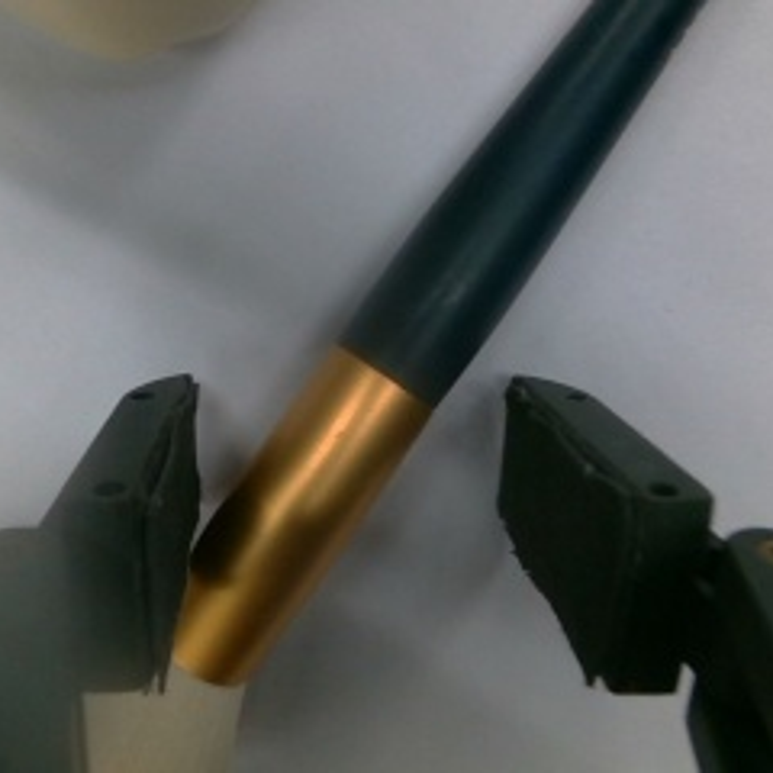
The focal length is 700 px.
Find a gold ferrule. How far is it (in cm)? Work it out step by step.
Pixel: (278, 533)
Opposite edges: (184, 667), (384, 379)
Size in pixels = sqrt((384 - 184)^2 + (667 - 379)^2) = 351 px
True size: about 4.6 cm
Distance from the camera = focal length * true size / size in pixels = 700 * 4.6 / 351 = 9.2 cm
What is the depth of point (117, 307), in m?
0.107
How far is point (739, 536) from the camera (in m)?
0.065
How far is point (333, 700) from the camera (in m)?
0.114
